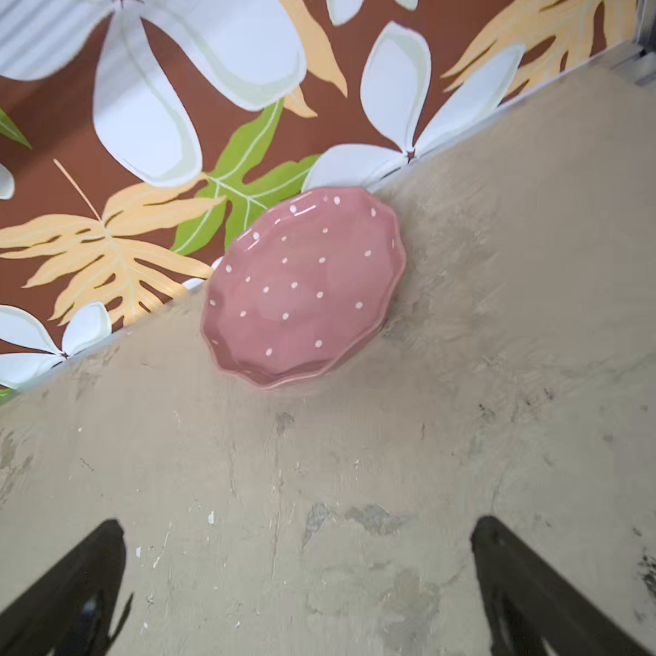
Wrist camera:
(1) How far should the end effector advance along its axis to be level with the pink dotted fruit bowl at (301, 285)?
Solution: ~26.5 cm
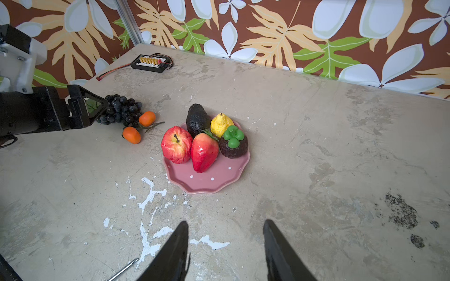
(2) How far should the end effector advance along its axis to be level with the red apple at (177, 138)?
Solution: ~22.3 cm
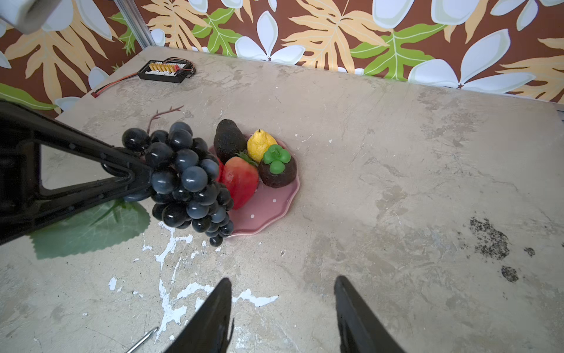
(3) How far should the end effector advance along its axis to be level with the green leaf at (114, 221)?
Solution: ~4.5 cm
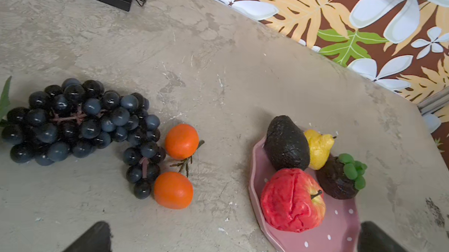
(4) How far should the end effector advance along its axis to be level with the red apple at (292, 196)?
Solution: ~14.5 cm
